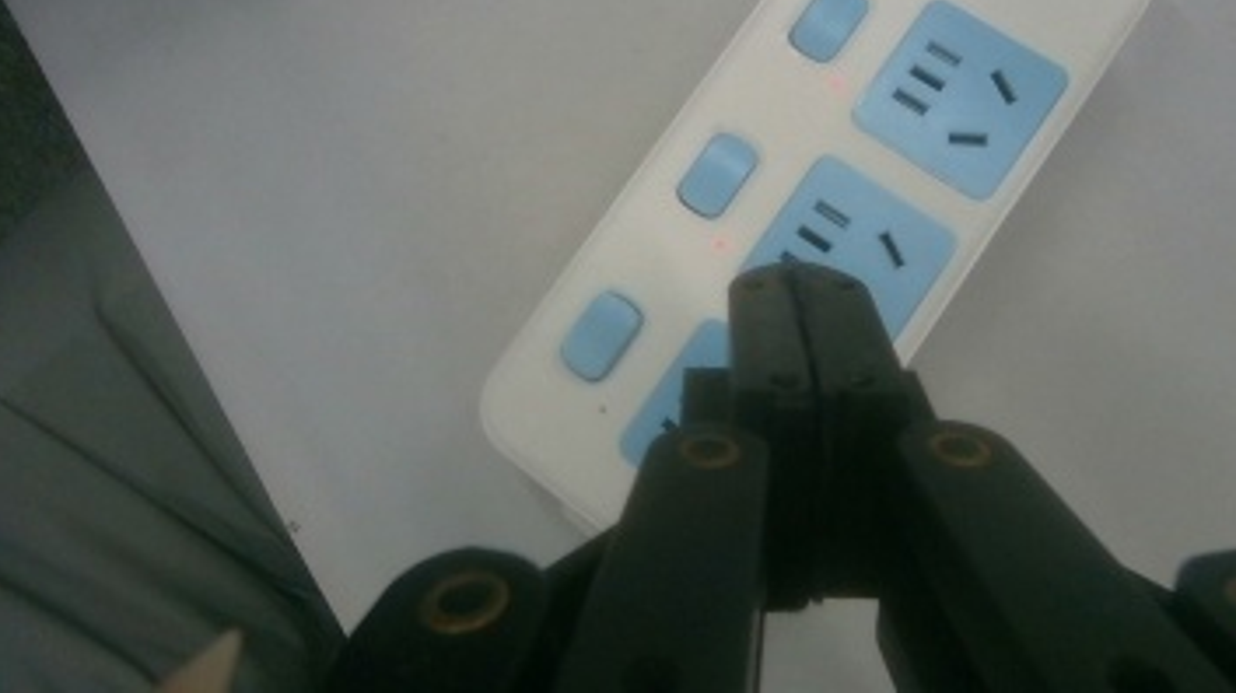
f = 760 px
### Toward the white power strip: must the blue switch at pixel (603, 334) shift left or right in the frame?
Right

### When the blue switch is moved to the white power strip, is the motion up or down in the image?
Up

